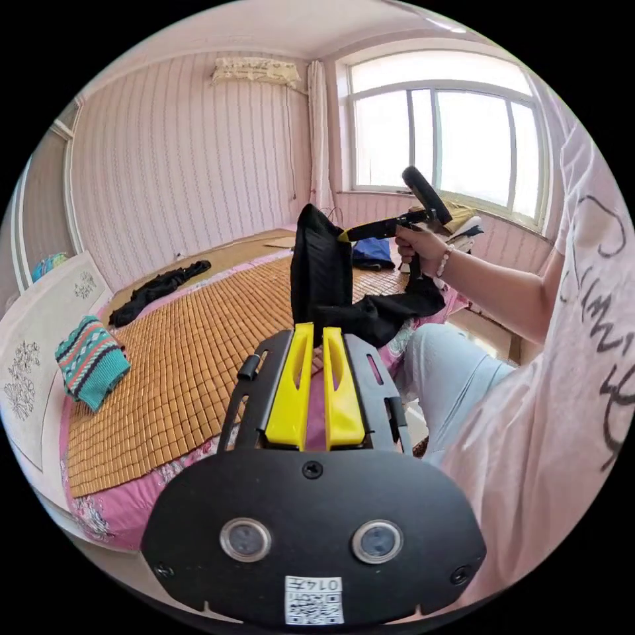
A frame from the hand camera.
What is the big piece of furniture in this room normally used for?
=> Sleeping
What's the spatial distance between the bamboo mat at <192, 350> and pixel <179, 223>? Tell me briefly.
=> Somewhere around 140.6 centimetres.
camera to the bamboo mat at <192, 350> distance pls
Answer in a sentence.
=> It's roughly 44.9 centimetres from the lens.
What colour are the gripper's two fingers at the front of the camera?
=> Yellow
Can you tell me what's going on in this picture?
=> In a bright bedroom, a person uses hand-held grippers to handle a dark garment over a bed with more clothing lying on it.
